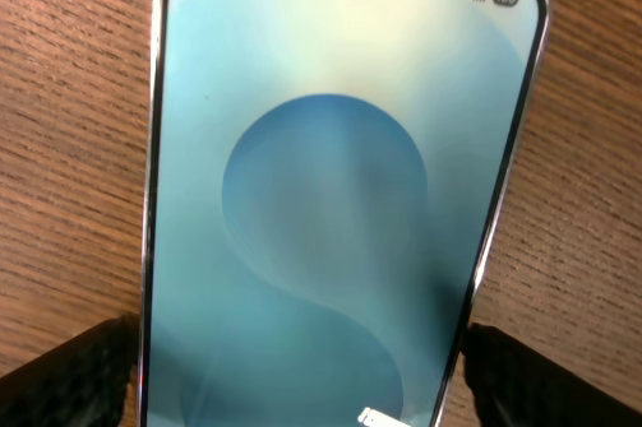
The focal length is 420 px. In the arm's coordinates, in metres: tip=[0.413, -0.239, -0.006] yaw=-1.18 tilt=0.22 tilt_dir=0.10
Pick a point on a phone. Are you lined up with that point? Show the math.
Phone: pixel (343, 75)
Going straight down, the gripper lands at: (301, 345)
Error right in the image ≈ 0.008 m
Error up in the image ≈ 0.058 m
Image right, in the arm's axes = (cos(yaw), sin(yaw)) = (cos(-1.18), sin(-1.18)) = (0.381, -0.925)
Image up, in the arm's axes = (-sin(yaw), cos(yaw)) = (0.925, 0.381)
Move = error right × image right + error up × image up = 0.008 × (0.381, -0.925) + 0.058 × (0.925, 0.381) = (0.057, 0.015) m
Target = tip + move = (0.413, -0.239) + (0.057, 0.015) = (0.470, -0.224) m
Distance to move = √(0.057² + 0.015²) = 0.059 m
Lined up (within 0.02 m)? 0.059 ≥ 0.02, so no
